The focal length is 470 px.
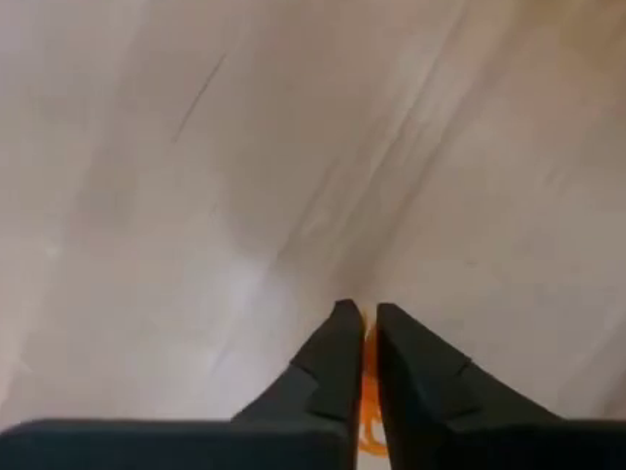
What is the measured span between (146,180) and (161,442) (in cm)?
7.5

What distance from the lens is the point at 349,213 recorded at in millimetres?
103

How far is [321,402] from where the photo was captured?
6.2cm

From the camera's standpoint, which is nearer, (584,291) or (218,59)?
(218,59)

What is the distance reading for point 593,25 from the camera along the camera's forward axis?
90 millimetres

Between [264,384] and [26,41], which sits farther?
[264,384]

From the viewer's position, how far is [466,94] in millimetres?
94

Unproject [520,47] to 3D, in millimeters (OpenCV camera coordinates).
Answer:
(40, -36, 91)

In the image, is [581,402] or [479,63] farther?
[581,402]

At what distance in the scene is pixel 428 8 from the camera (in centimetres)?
8.9

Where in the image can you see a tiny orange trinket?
[366,407]

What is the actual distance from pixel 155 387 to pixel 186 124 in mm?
67

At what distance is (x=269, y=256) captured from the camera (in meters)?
0.107

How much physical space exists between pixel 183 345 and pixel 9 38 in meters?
0.073

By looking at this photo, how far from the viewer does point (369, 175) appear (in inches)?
3.95

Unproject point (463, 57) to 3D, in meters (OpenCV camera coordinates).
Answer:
(0.029, -0.035, 0.092)

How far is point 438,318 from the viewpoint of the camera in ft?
0.372

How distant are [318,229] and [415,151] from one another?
0.027 m
